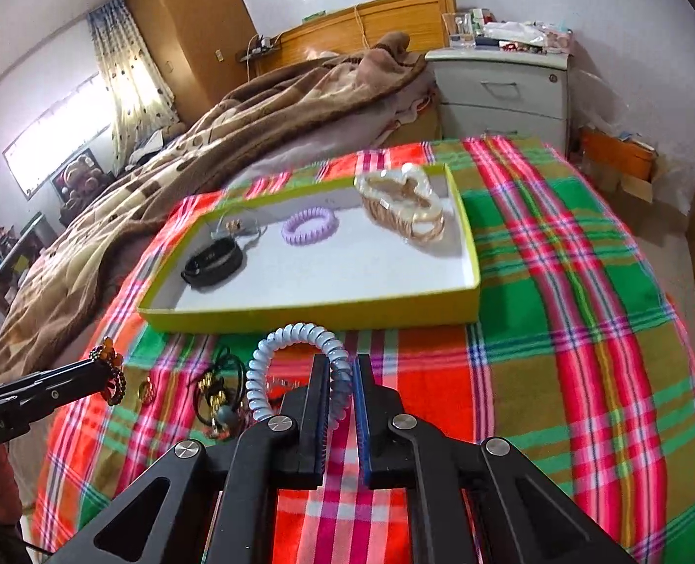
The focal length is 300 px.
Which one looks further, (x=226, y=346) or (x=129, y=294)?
(x=129, y=294)

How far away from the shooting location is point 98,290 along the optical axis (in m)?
0.43

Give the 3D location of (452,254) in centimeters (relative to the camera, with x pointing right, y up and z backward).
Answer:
(7.8, 2.0, -21.5)

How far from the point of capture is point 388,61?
0.71 m

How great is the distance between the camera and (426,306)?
0.540 feet

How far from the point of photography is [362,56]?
0.87m

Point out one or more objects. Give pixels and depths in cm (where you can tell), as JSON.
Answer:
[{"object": "plaid tablecloth", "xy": [560, 302], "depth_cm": 16.0}, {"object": "yellow-rimmed tray", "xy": [320, 313], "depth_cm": 18.1}, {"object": "black band", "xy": [212, 266]}, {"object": "pale blue coil tie", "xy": [291, 346]}, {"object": "lilac coil tie", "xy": [309, 225]}]

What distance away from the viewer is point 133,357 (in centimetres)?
23.0

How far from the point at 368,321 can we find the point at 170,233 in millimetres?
370

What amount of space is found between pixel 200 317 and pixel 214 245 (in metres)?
0.11

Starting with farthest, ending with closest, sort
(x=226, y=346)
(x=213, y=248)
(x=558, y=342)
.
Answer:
(x=213, y=248), (x=226, y=346), (x=558, y=342)

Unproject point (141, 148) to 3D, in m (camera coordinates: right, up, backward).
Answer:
(-1.628, 1.078, -1.827)

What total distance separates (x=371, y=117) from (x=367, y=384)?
27.88 inches

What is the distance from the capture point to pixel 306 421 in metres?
0.08

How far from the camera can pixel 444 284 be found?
0.20 meters

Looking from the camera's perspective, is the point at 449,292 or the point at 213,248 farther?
the point at 213,248

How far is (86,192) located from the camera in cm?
146.2

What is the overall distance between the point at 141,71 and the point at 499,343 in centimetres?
285.9
